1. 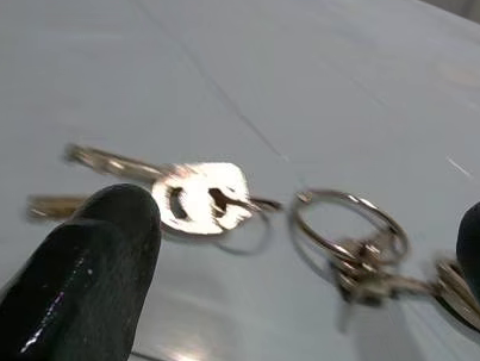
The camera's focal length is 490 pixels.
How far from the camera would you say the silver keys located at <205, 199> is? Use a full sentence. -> The scene depth at the silver keys located at <205, 199> is 0.163 m.
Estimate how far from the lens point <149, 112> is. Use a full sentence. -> The image puts point <149, 112> at a depth of 0.198 m.
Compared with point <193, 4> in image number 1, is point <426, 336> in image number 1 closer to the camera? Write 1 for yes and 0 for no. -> 1
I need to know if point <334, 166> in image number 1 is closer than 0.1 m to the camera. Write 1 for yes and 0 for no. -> 0
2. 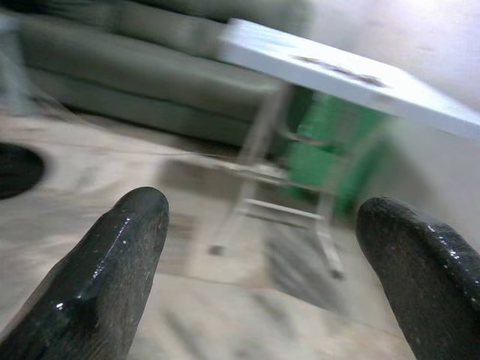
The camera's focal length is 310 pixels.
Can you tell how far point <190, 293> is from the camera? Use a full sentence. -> The estimated depth of point <190, 293> from the camera is 0.952 m.
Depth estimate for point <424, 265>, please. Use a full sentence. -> By my estimate, point <424, 265> is 0.070 m from the camera.
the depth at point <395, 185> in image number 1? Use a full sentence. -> Along the camera's viewing axis, point <395, 185> in image number 1 is 0.209 m out.
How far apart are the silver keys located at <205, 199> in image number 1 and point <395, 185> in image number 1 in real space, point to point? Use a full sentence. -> Point <395, 185> in image number 1 lies at a distance from the silver keys located at <205, 199> in image number 1 of about 0.092 m.
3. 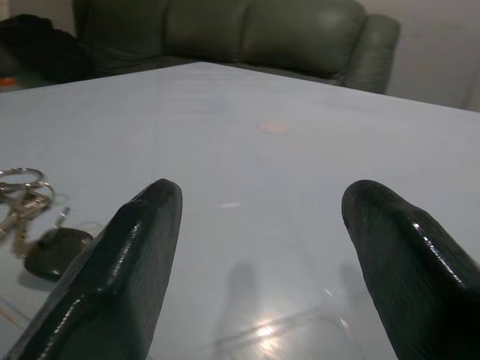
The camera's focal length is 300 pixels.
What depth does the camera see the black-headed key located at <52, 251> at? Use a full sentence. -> By my estimate, the black-headed key located at <52, 251> is 0.182 m from the camera.
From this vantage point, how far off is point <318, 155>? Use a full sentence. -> The z-distance from the camera to point <318, 155> is 0.364 m.
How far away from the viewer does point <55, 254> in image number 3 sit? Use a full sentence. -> Along the camera's viewing axis, point <55, 254> in image number 3 is 0.180 m out.
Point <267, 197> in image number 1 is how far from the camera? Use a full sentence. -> Point <267, 197> in image number 1 lies at roughly 0.174 m from the camera.
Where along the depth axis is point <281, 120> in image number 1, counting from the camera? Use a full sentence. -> From where the picture was taken, point <281, 120> in image number 1 is about 0.229 m away.
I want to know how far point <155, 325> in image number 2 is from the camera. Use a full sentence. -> From the lens, point <155, 325> in image number 2 is about 0.862 m away.
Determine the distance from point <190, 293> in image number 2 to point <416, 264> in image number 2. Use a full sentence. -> The direct distance between point <190, 293> in image number 2 and point <416, 264> in image number 2 works out to 0.962 m.
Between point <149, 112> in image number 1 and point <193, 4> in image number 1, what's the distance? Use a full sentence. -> Between point <149, 112> in image number 1 and point <193, 4> in image number 1, the distance is 0.169 m.
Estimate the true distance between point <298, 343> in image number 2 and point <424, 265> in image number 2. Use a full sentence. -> Measured in 3D, the distance from point <298, 343> in image number 2 to point <424, 265> in image number 2 is 0.982 m.
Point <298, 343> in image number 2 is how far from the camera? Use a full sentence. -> From the lens, point <298, 343> in image number 2 is about 0.924 m away.
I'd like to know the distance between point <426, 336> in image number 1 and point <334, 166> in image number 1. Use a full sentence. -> A straight line from point <426, 336> in image number 1 to point <334, 166> in image number 1 would be 0.085 m long.
